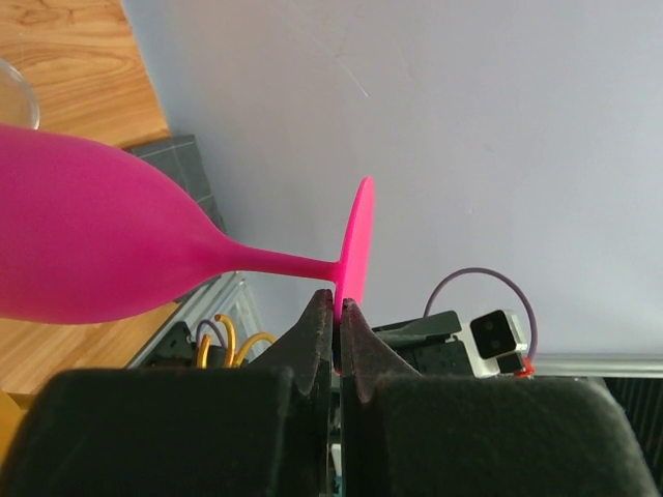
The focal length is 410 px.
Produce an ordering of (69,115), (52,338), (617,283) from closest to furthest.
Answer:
(52,338)
(69,115)
(617,283)

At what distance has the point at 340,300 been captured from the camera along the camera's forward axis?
0.427 ft

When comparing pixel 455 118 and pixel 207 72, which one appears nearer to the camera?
pixel 455 118

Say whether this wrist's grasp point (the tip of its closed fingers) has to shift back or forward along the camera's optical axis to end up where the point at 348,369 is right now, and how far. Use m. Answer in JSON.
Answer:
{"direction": "back", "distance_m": 0.069}

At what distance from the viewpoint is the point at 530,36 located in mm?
541

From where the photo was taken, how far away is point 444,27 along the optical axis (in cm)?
56.0

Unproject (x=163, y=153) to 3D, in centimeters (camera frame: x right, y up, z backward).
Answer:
(-27.0, 15.2, -62.2)

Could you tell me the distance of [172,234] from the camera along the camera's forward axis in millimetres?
146

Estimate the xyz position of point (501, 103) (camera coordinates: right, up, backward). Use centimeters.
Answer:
(24.1, 21.9, -58.9)

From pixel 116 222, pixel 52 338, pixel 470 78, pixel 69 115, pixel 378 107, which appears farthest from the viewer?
pixel 378 107

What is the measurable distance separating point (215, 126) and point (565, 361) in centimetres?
78.6

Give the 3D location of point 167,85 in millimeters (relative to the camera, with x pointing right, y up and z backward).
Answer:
(-293, 287, -689)

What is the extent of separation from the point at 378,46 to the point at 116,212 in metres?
0.554

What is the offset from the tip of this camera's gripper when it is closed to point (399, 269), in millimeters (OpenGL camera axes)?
(117, -15, -619)

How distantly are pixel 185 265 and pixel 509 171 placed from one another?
601 millimetres

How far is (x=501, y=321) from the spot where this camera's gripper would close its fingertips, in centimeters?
28.7

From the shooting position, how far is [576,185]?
0.622m

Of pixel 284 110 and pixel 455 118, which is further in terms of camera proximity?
pixel 284 110

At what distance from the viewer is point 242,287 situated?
2.851 feet

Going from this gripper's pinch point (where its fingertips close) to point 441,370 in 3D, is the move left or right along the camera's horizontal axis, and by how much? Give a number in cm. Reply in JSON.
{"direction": "right", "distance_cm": 9.7}

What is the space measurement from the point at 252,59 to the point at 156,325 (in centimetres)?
44.2

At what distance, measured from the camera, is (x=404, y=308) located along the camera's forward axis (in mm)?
809

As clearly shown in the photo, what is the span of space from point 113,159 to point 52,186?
0.025 m

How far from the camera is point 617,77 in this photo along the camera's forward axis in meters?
0.540

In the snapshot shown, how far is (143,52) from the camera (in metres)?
0.669

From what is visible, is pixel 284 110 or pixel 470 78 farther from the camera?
pixel 284 110

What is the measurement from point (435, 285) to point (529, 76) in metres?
0.382
